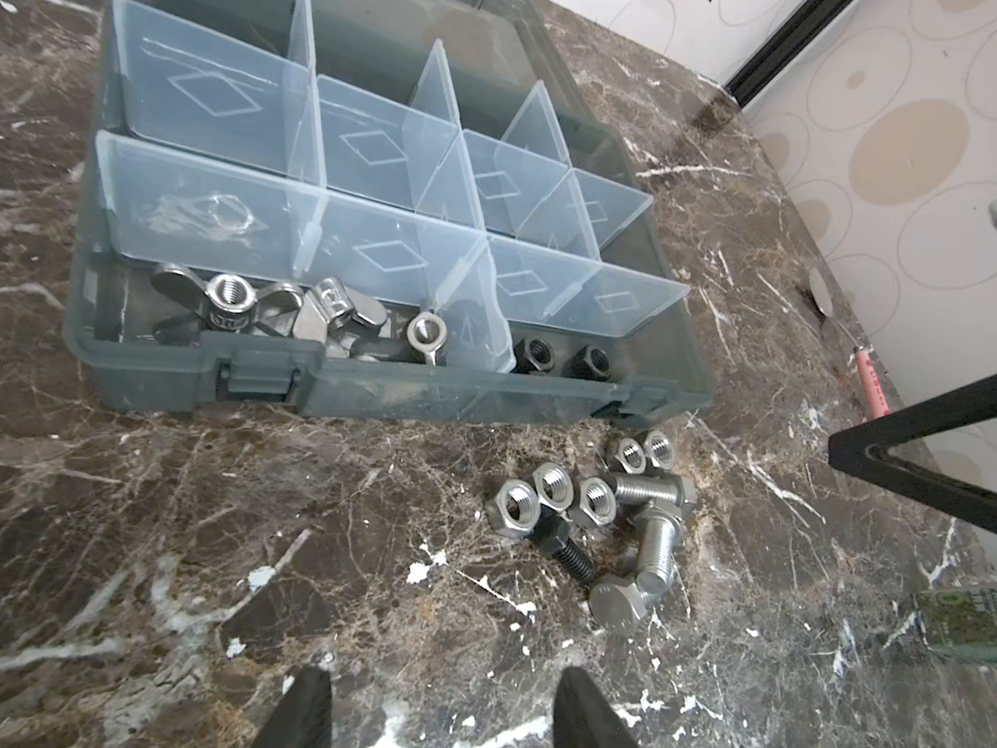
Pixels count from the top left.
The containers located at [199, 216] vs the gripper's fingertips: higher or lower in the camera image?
higher
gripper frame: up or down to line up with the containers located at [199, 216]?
up
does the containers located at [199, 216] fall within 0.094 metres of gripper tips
no
